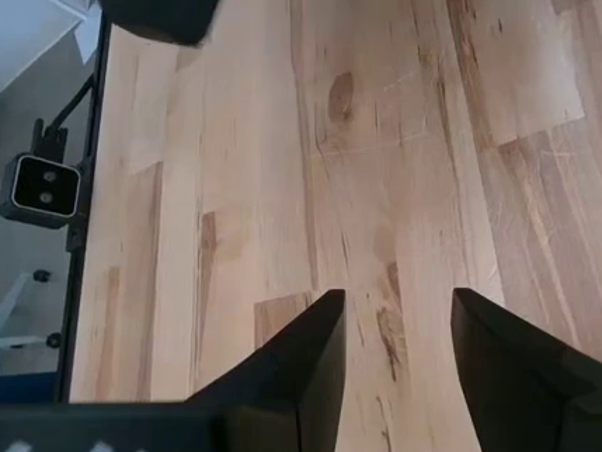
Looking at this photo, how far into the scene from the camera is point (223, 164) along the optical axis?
29.9cm

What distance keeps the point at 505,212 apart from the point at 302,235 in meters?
0.105

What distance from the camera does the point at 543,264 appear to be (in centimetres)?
16.0

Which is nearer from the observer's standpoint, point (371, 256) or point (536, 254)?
point (536, 254)

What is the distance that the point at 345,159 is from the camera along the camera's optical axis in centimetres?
23.5

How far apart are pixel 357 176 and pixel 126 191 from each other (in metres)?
0.211

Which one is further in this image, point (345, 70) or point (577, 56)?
point (345, 70)

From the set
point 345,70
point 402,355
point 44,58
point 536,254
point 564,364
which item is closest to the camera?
point 564,364

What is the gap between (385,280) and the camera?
20.3cm

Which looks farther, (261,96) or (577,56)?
(261,96)

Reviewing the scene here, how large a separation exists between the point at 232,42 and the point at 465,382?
0.973ft

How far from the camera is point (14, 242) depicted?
2751mm

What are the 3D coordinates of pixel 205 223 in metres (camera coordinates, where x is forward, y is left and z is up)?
(0.295, 0.058, 0.001)

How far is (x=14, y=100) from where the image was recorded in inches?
131.59

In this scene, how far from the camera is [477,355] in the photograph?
0.275 feet

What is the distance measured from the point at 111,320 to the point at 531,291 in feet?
0.924

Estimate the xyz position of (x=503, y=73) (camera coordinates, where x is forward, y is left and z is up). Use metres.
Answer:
(0.189, -0.088, 0.067)

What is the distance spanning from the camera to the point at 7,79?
3.413 metres

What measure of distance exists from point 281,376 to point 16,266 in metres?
3.009

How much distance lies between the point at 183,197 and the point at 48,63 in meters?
3.371

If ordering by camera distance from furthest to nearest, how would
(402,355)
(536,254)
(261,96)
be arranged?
(261,96) > (402,355) > (536,254)

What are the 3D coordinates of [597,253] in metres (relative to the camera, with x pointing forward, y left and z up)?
(0.150, -0.105, -0.010)

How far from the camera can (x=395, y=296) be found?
0.197 m
